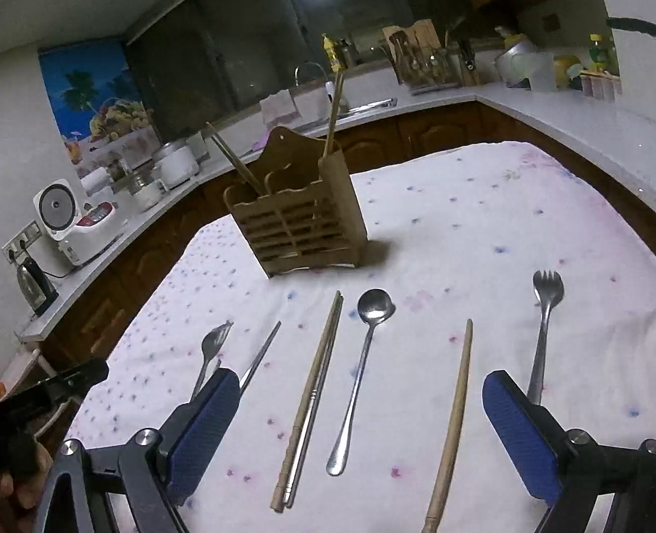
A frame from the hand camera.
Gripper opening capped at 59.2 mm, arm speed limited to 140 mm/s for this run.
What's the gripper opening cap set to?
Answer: 59.2 mm
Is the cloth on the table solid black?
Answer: No, it's white with coloured spots
The point at [149, 263] or the small fork at [542, 330], which one's closer?
Answer: small fork at [542, 330]
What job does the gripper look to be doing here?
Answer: It looks like sorting the loose utensils on the table into the slatted holder.
The wooden slatted utensil holder at [297, 229] further away than the wooden chopstick at [449, 437]? Answer yes or no.
Answer: Yes.
Depth estimate for the point at [424, 62], please. Measure in cm. Just the number.
Answer: 130.6
I need the depth offset of the spoon at [360, 381] relative to the point at [230, 401], please. Measure in cm. Just the number.
Answer: 14.5
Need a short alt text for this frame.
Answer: Utensils and a holder on a kitchen table
